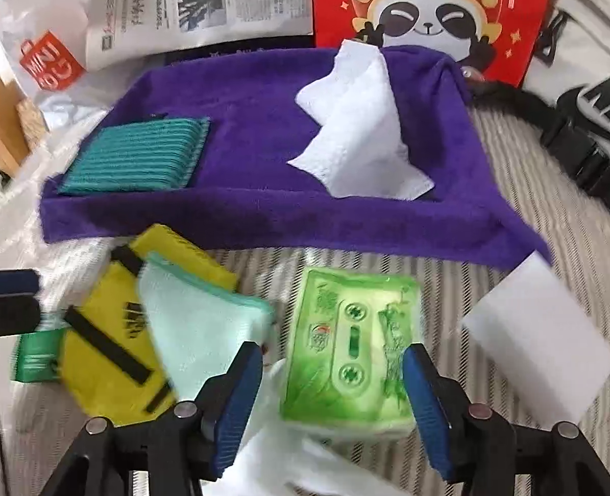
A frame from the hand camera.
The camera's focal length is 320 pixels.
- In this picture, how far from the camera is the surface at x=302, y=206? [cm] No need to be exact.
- ~16 cm
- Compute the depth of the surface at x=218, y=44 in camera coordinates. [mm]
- ~302 mm
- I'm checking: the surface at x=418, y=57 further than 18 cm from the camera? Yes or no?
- Yes
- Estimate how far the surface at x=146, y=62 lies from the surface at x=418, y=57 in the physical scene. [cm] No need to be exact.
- ~34 cm
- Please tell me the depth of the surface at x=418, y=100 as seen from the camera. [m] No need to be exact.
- ~0.25 m
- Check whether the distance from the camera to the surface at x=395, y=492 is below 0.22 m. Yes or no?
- Yes
